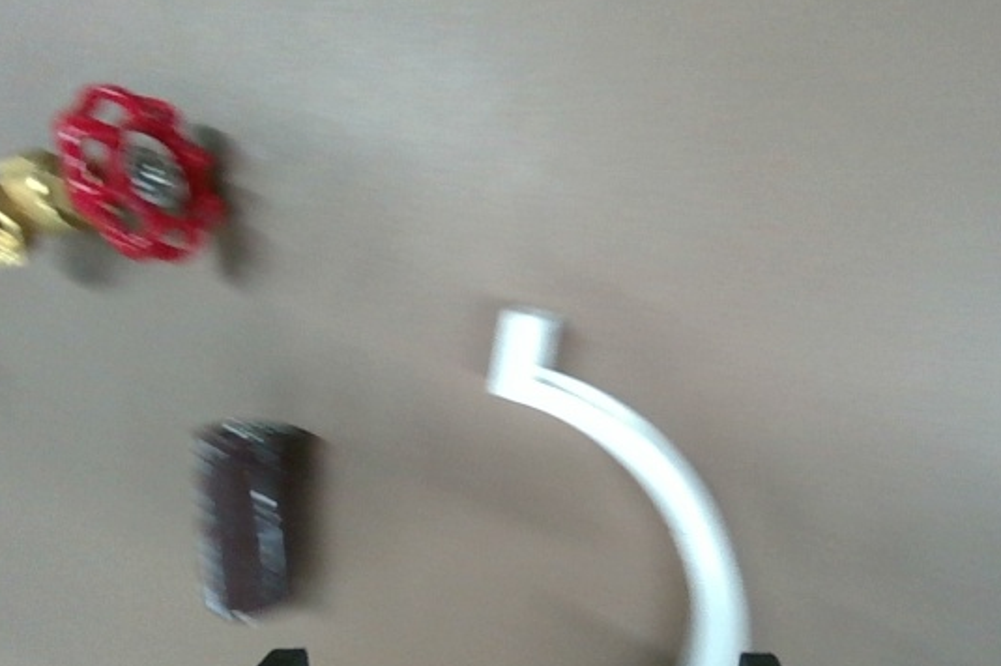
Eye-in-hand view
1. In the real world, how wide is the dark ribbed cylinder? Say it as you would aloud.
Thirty-six millimetres.
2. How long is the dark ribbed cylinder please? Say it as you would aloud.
Sixty-eight millimetres.
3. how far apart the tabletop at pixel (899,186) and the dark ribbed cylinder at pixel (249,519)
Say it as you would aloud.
Two hundred thirty-two millimetres.
